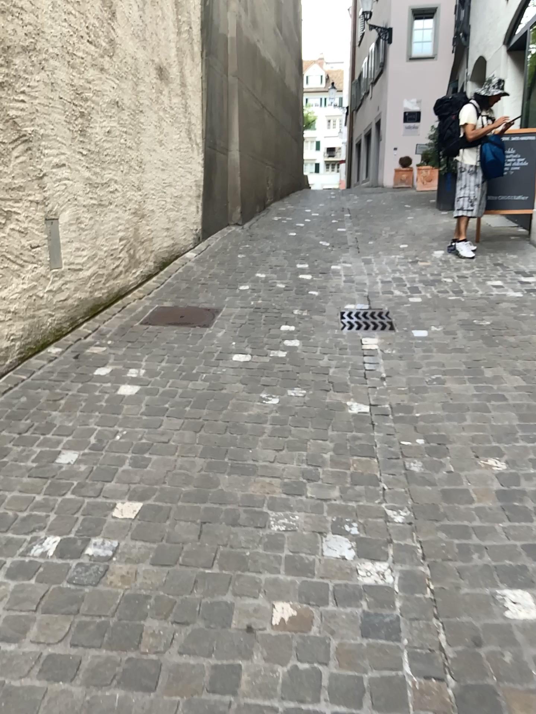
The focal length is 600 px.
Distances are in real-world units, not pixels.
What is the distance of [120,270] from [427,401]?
2588 millimetres

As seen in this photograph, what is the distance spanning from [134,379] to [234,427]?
0.75 metres

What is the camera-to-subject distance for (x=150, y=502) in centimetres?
215

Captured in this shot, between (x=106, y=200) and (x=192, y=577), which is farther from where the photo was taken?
(x=106, y=200)

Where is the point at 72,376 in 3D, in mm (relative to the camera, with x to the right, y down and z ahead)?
(-1034, 146, 3193)

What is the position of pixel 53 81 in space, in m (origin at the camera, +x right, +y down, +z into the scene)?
(-1.25, -1.57, 3.52)

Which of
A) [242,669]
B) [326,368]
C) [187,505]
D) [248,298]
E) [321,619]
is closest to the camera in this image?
[242,669]

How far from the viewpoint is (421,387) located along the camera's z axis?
3.12m

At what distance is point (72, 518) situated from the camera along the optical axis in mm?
2039

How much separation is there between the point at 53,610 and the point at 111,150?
3.43 meters

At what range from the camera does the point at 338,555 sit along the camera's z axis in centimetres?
191

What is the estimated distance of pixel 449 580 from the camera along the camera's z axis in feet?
5.95

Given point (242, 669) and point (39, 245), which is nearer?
point (242, 669)

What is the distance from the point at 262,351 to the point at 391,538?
1.77m

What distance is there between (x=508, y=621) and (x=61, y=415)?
2010 millimetres

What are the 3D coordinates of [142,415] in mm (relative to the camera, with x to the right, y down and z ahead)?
(-578, 309, 2787)

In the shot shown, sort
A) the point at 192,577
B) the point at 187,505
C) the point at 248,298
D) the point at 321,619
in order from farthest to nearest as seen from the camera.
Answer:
the point at 248,298 → the point at 187,505 → the point at 192,577 → the point at 321,619

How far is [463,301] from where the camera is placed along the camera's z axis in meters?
4.57

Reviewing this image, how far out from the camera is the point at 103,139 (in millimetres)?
4152

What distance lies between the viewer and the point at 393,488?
227cm

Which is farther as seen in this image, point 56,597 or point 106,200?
point 106,200

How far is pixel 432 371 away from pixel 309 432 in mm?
1001

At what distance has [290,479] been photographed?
2.31m
